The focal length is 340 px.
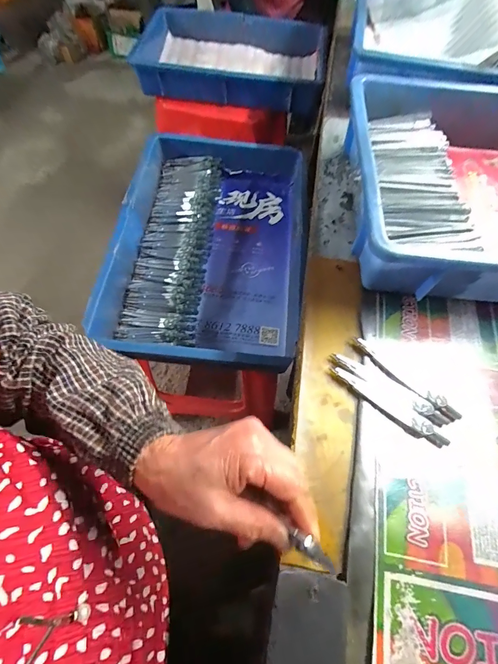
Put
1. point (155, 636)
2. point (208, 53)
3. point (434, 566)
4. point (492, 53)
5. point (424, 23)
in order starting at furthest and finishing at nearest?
point (208, 53) → point (424, 23) → point (492, 53) → point (155, 636) → point (434, 566)

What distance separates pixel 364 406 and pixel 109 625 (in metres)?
0.260

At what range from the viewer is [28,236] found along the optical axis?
144.8 cm

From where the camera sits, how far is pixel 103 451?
23.6 centimetres

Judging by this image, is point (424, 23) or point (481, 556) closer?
point (481, 556)

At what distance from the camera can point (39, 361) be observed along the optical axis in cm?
29.2

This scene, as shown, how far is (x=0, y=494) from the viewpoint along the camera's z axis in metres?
0.211

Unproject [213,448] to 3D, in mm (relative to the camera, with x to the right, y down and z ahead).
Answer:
(-22, 73, 213)

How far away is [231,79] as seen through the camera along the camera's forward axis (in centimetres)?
73.7

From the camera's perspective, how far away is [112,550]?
28.9cm

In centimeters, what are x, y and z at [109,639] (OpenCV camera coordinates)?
(-10.2, 22.4, 24.9)

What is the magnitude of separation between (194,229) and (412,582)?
51.0 centimetres

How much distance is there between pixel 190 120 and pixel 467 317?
2.510ft

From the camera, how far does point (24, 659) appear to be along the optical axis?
0.626ft

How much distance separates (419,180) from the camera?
14.83 inches

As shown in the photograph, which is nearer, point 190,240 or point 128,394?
point 128,394

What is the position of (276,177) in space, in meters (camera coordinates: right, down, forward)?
(0.053, -0.294, 0.651)

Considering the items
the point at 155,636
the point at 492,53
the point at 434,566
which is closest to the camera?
the point at 434,566

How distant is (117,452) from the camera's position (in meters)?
0.230

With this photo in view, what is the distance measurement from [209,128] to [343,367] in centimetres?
77.3

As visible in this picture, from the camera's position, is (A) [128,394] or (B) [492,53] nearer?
(A) [128,394]

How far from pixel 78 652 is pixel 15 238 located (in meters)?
1.619

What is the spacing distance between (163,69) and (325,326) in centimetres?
70.1
